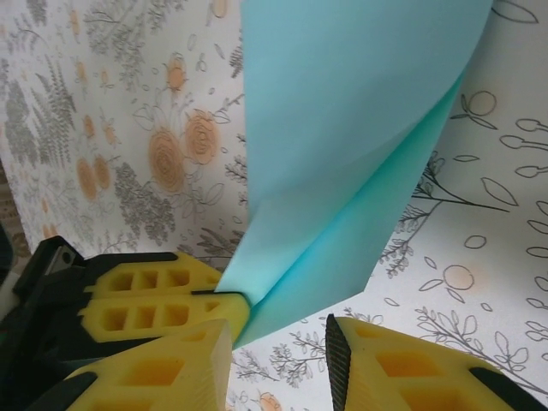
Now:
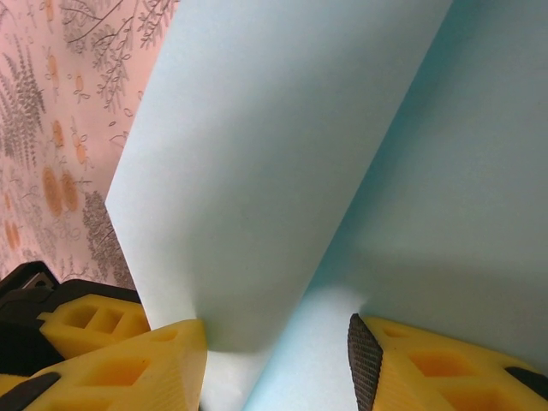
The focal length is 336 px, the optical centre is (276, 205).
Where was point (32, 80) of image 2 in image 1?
[63, 87]
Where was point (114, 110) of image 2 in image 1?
[134, 90]
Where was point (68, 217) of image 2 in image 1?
[102, 196]
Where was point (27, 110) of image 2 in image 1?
[60, 115]
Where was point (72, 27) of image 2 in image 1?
[95, 34]
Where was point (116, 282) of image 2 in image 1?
[147, 237]
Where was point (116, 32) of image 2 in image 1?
[131, 28]
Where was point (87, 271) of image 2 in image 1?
[122, 237]
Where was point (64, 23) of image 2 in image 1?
[89, 33]
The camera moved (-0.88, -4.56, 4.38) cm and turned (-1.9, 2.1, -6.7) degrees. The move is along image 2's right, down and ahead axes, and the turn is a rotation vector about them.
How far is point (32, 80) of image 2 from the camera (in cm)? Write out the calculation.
Match in image 1: (63, 87)
Lens distortion: small
Without the rotation = (63, 87) rotated by (1.9, -2.1, 6.7) degrees = (59, 46)
Parallax in y = 46 - 80 = -34 px
Pixels from centre = 46 - 205 = -159 px
Depth = (focal length * move down - pixels from centre * move ahead) / parallax = (336 * (-4.56) - (-159) * 4.38) / (-34) = (-1532.16 - (-696.42)) / (-34) = -835.74 / (-34) = 24.6 cm
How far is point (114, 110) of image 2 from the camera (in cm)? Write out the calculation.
Match in image 1: (134, 90)
Lens distortion: small
Without the rotation = (134, 90) rotated by (1.9, -2.1, 6.7) degrees = (133, 58)
Parallax in y = 58 - 110 = -52 px
Pixels from centre = 58 - 205 = -147 px
Depth = (focal length * move down - pixels from centre * move ahead) / parallax = (336 * (-4.56) - (-147) * 4.38) / (-52) = (-1532.16 - (-643.86)) / (-52) = -888.3 / (-52) = 17.1 cm
